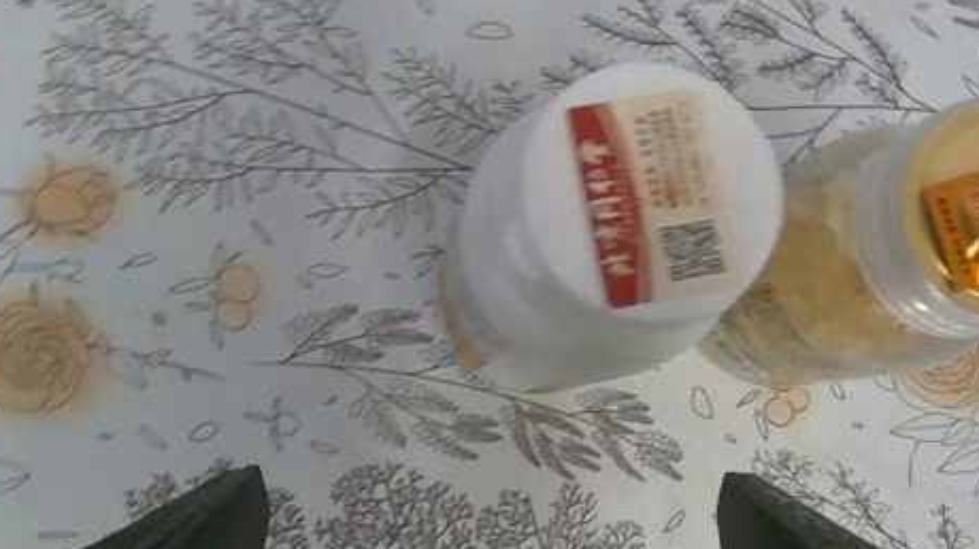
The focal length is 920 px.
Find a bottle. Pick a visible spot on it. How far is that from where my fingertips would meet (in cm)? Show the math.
Where the fingertips would meet: pixel (488, 493), depth ≈ 14.9 cm
Bottle: pixel (620, 213), depth ≈ 13.2 cm
Forward = object depth - fingertip depth = 13.2 - 14.9 = -1.7 cm
Right of the fingertips ≈ 1.9 cm
Down from the fingertips ≈ -4.2 cm
Distance = √(forward² + right² + down²) = √((-1.7)² + 1.9² + (-4.2)²) = 4.9 cm
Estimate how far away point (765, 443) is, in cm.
24.4
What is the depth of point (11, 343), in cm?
22.0
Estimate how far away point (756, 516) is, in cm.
12.9
